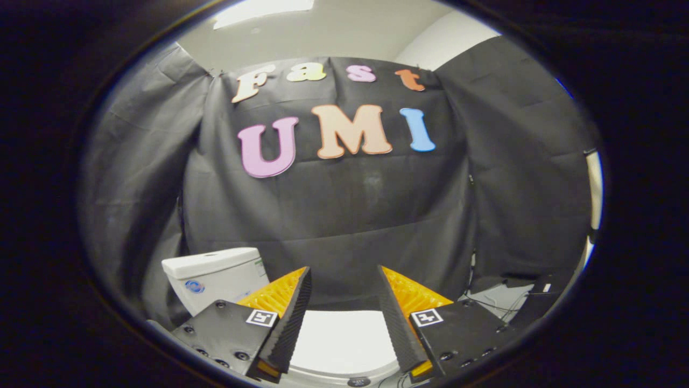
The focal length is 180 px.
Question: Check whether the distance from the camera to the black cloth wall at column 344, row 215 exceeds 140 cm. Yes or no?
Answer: no

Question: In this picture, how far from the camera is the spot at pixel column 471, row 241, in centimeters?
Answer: 81.1 cm

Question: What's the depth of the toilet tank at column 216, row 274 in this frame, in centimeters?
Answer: 33.7 cm

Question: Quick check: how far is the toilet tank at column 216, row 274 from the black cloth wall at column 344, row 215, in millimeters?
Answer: 559 mm

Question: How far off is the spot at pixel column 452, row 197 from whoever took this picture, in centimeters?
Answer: 82.4 cm

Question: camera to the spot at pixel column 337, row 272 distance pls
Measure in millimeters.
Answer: 720 mm

